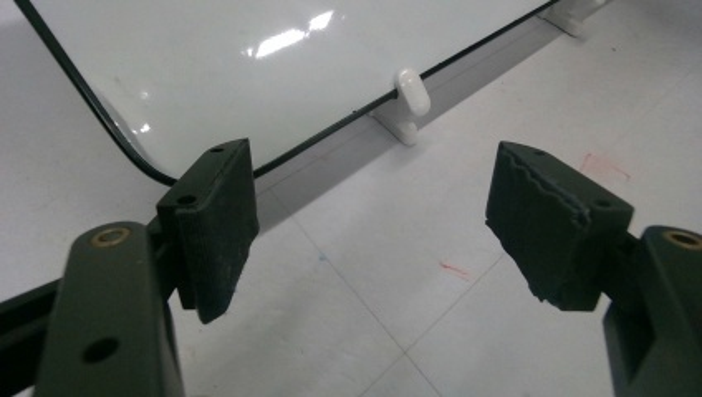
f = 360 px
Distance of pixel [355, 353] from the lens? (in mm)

136 millimetres

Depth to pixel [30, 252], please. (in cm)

14.4 centimetres

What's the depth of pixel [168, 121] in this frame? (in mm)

121 millimetres

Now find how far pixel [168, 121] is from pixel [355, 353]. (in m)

0.107 metres

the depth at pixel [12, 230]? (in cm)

14.7 centimetres

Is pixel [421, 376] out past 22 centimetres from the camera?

No

